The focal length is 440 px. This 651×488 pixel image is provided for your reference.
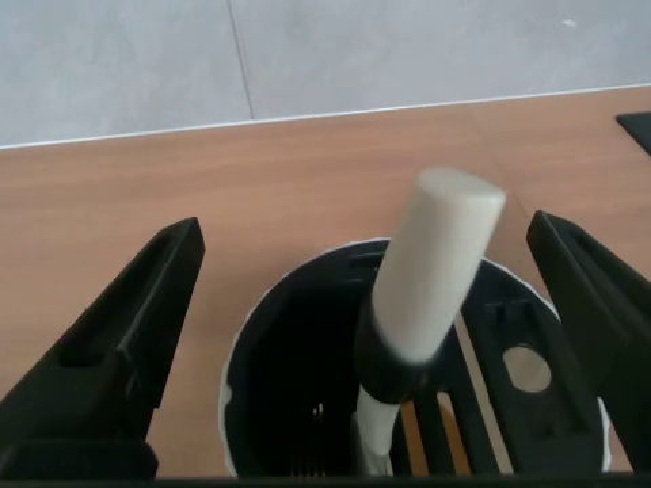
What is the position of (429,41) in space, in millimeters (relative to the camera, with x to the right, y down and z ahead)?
(148, -288, 621)

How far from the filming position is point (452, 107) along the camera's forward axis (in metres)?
0.686

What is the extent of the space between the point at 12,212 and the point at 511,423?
0.595 meters

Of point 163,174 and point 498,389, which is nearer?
point 498,389

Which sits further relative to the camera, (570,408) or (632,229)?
(632,229)

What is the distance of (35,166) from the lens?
59.6 cm

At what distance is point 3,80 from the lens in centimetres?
60.1

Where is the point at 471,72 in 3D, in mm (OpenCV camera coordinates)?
(224, -263, 668)

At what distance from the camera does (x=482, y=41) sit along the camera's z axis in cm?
63.1

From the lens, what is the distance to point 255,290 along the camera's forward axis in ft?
1.466

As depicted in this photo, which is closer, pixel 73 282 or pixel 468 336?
pixel 468 336

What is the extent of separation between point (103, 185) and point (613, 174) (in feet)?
2.189

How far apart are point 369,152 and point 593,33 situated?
0.391 meters

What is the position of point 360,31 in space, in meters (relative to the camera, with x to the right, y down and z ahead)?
(0.048, -0.290, 0.600)

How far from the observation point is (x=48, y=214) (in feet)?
1.741

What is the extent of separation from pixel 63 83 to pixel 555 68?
0.730m

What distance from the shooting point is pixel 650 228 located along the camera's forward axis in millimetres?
502

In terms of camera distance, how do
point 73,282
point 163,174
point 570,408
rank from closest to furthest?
1. point 570,408
2. point 73,282
3. point 163,174

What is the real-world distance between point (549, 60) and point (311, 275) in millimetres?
654

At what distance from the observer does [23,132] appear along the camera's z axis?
65.2cm

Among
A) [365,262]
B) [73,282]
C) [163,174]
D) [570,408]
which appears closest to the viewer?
[570,408]

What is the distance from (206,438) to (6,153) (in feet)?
1.708

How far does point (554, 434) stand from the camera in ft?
0.503
